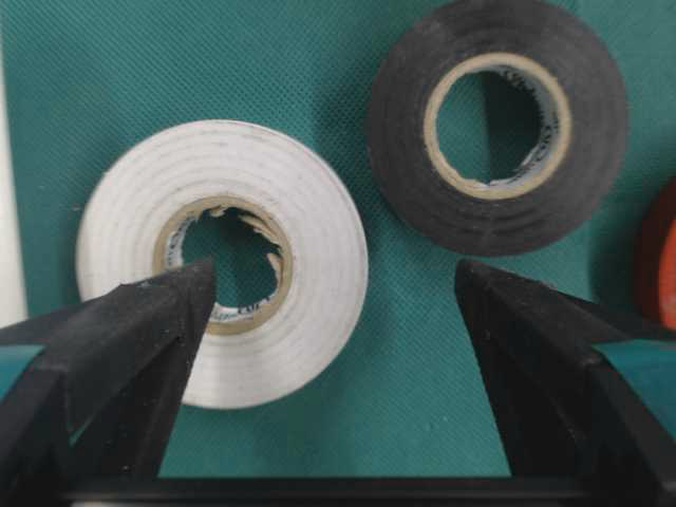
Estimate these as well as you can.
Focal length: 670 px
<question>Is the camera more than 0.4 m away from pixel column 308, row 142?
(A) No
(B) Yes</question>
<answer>A</answer>
